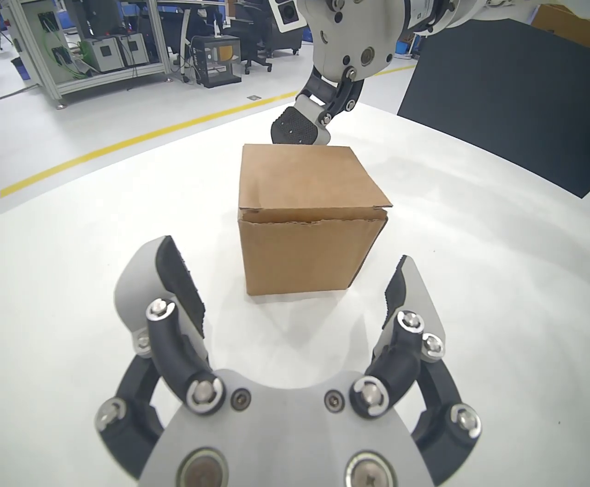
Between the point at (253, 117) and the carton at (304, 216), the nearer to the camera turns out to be the carton at (304, 216).
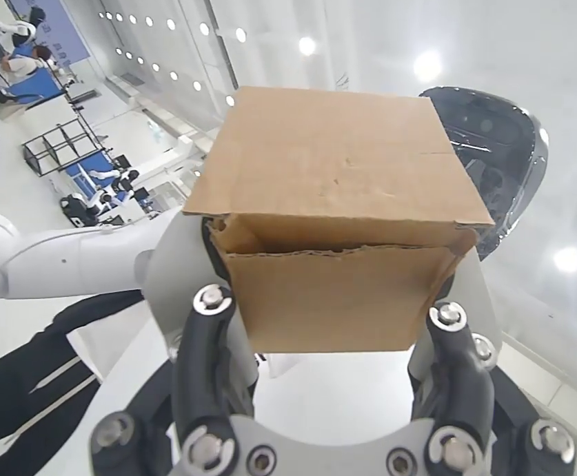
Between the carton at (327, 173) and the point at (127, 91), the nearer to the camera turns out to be the carton at (327, 173).
